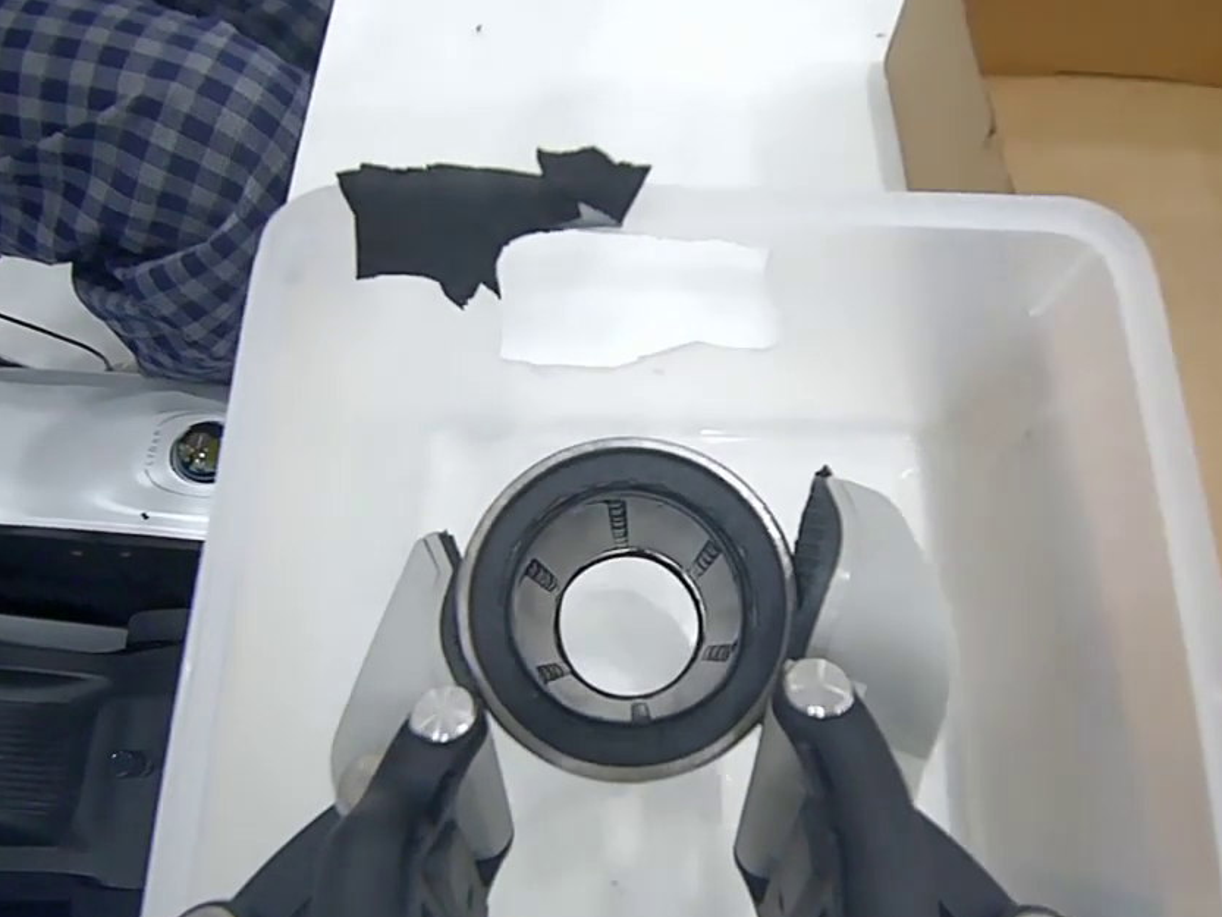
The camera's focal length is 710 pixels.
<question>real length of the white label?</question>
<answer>approximately 7 centimetres</answer>
